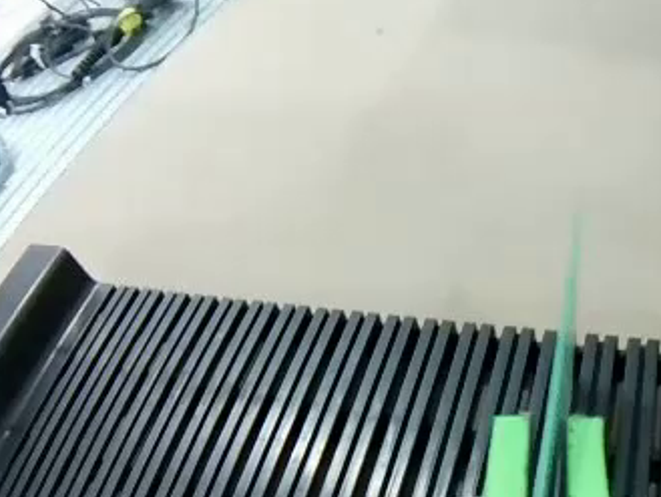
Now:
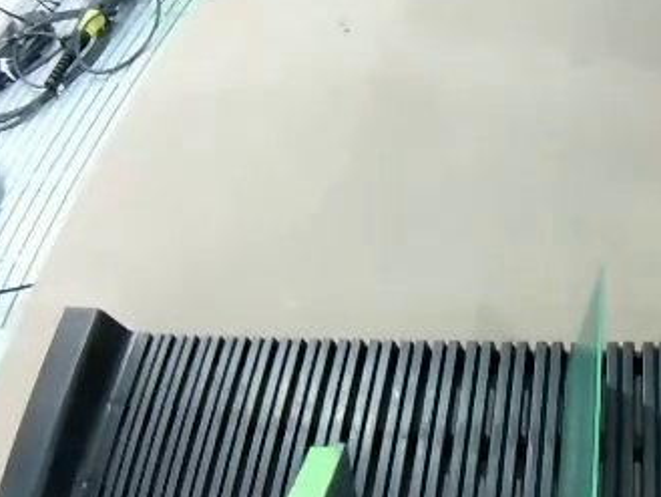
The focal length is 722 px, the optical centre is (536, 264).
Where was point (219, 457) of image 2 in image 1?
[158, 419]
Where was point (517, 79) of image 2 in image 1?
[551, 82]
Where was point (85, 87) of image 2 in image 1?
[111, 81]
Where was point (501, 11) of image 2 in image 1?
[541, 21]
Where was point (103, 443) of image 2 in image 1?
[38, 392]
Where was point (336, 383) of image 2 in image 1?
[305, 353]
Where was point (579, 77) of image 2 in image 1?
[618, 85]
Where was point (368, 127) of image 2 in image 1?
[387, 114]
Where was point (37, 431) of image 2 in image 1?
out of view
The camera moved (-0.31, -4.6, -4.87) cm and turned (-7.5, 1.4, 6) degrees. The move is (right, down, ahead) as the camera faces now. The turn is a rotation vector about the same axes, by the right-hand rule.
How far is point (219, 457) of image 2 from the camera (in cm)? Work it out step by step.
In image 1: (158, 419)
Lens distortion: too large to triangulate
Estimated depth ≈ 30.6 cm
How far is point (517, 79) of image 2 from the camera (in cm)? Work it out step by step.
In image 1: (551, 82)
Lens distortion: small
Without the rotation = (551, 82) rotated by (7.5, -1.4, -6) degrees = (509, -22)
Parallax in y = -22 - 79 = -101 px
Pixels from centre = -22 - 264 = -286 px
Depth = (focal length × move down - pixels from centre × move ahead) / parallax = (722 × (-4.6) - (-286) × (-4.87)) / (-101) = (-3321.2 - 1392.82) / (-101) = -4714.02 / (-101) = 46.7 cm
